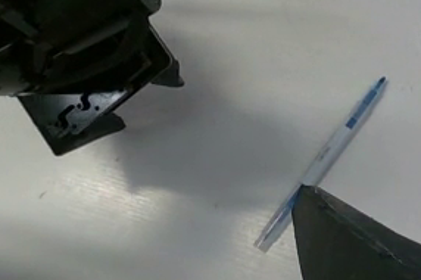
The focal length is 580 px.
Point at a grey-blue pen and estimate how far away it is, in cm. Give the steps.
Pixel: (323, 161)
Edge pixels: (259, 248), (385, 78)
Size in pixels = √((385 - 259)² + (248 - 78)²) = 212 px
Real size ≈ 14.5 cm
Distance = focal length × real size / size in pixels = 580 × 14.5 / 212 = 39.7 cm
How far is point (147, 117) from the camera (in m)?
0.46
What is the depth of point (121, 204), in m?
0.44
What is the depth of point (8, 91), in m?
0.30
